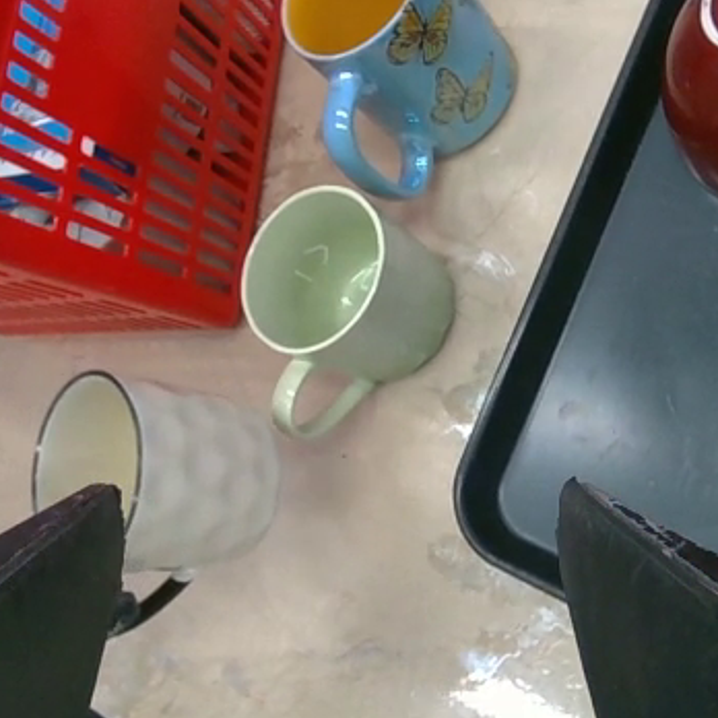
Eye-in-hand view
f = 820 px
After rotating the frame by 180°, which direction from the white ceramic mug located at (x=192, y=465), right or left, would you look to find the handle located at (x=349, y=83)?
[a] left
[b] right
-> [a]
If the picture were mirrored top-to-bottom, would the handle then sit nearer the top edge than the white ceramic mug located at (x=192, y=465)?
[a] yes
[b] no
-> [b]
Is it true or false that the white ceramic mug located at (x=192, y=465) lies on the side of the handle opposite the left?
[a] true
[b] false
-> [b]
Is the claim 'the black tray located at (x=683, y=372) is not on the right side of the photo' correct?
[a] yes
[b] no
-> [b]
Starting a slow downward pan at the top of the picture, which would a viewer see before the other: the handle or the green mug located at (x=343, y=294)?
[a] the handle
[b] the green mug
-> [a]
